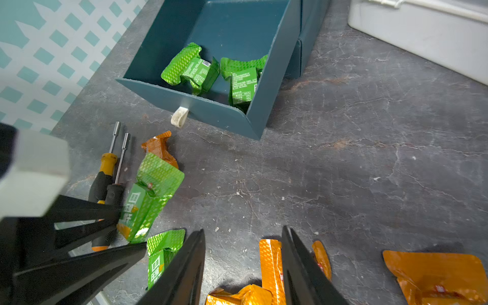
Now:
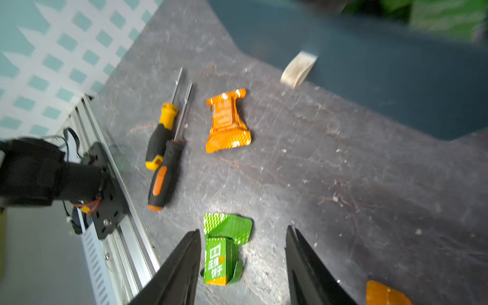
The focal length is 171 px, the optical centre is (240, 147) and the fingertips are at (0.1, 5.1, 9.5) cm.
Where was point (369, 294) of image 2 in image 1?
[261, 249]
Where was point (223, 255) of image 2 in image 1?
[162, 263]
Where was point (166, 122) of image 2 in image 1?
[107, 169]
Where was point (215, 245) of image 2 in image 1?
[156, 259]
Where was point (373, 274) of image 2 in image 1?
[264, 235]
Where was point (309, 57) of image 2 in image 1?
[184, 108]
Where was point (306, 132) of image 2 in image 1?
[216, 152]
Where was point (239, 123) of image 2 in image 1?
[167, 157]
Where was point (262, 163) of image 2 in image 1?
[189, 182]
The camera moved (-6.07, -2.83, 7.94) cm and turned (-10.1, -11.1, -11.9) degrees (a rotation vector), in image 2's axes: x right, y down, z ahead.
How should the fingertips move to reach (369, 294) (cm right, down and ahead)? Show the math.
Match in image 1: (261, 249)
Lens distortion: small
With the camera's turn undone = (261, 249) rotated by (10.1, 11.1, 11.9) degrees = (275, 219)
Shift in x = 275 - 369 = -94 px
Pixels from centre = 275 - 240 = 35 px
Depth = (focal length * move right - pixels from centre * move ahead) / shift = (171 * (-6.07) - 35 * 7.94) / (-94) = (-1037.97 - 277.9) / (-94) = -1315.87 / (-94) = 14.0 cm
Right of the camera ~ 10.7 cm
Down from the camera ~ 11.3 cm
From the fingertips = (right, down, depth) - fingertips = (10.7, 11.3, 14.0) - (0.1, 5.1, 9.5) = (10.6, 6.2, 4.5) cm
Between the fingers? no
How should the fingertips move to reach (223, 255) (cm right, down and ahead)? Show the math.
Match in image 1: (162, 263)
Lens distortion: small
With the camera's turn undone = (162, 263) rotated by (10.1, 11.1, 11.9) degrees = (188, 205)
Shift in y = 205 - 255 = -50 px
Pixels from centre = 205 - 147 = 58 px
Depth = (focal length * move down - pixels from centre * move ahead) / shift = (171 * (-2.83) - 58 * 7.94) / (-50) = (-483.93 - 460.52) / (-50) = -944.45 / (-50) = 18.9 cm
Right of the camera ~ -1.8 cm
Down from the camera ~ 11.1 cm
From the fingertips = (right, down, depth) - fingertips = (-1.8, 11.1, 18.9) - (0.1, 5.1, 9.5) = (-1.9, 6.0, 9.4) cm
Between the fingers? no
